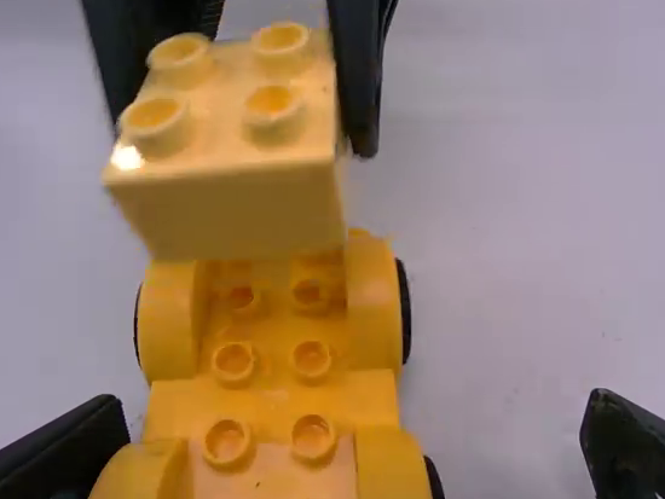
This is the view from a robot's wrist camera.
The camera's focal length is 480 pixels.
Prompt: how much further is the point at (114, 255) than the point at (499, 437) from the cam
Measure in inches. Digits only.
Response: 1.6

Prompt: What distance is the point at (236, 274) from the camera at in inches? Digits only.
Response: 4.6

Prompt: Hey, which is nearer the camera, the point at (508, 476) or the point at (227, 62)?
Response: point at (227, 62)

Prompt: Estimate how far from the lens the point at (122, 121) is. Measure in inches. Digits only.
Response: 2.6

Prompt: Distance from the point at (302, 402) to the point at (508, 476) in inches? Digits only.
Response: 2.0

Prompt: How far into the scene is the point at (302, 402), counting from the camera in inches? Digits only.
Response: 3.8

